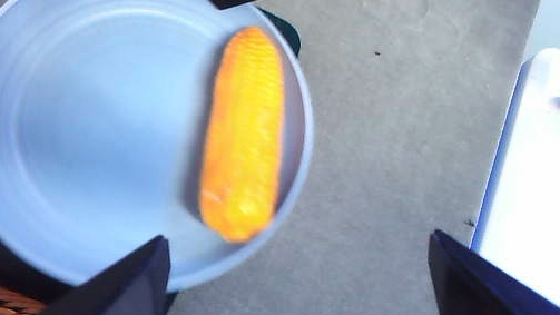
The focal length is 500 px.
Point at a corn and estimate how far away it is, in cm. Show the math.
Location: (244, 135)
Opposite edges: (208, 131), (281, 138)
Size in the image = √((281 - 208)² + (138 - 131)²) = 73 px
True size ≈ 5.1 cm
Depth = focal length · true size / size in the image = 500 · 5.1 / 73 = 34.9 cm
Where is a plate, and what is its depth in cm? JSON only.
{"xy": [84, 91], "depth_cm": 32.9}
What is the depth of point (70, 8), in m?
0.34
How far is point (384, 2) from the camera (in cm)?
47.0
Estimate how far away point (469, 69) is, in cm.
46.4
